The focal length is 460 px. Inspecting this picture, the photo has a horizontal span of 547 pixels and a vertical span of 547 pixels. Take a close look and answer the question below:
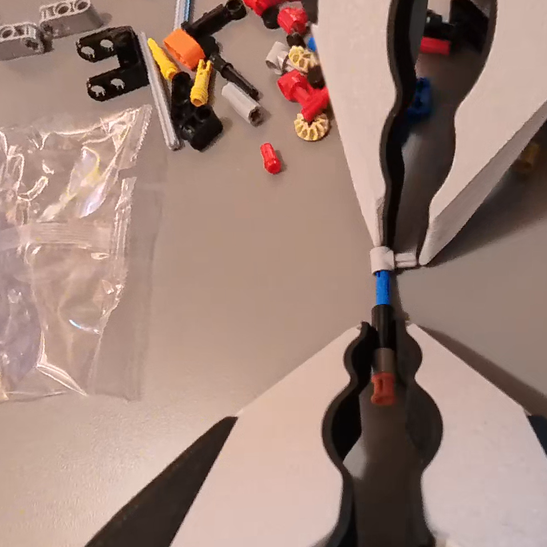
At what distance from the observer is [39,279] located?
19.3cm

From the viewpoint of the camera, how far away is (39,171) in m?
0.214

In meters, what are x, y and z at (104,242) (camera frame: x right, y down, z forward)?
(-0.055, -0.007, 0.186)

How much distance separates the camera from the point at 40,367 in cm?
17.9

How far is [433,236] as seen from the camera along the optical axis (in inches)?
5.57

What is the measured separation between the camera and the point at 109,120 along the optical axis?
21.6 centimetres

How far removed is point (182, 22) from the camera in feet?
0.717

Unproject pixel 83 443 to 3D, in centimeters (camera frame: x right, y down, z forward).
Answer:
(-6.1, 5.8, 16.4)

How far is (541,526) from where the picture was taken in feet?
0.186

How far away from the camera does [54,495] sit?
0.522 feet

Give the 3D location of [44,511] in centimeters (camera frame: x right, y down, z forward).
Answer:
(-7.2, 7.9, 15.8)

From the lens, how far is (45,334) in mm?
184
